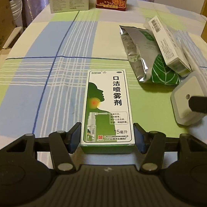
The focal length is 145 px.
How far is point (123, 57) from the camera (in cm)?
28.4
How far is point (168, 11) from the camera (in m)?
0.52
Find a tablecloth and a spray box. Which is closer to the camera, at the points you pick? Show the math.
Tablecloth: pixel (49, 75), depth ≈ 24.0 cm
Spray box: pixel (107, 108), depth ≈ 15.8 cm
Compare the depths: 15.8 < 24.0
Answer: spray box
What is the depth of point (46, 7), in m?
0.44
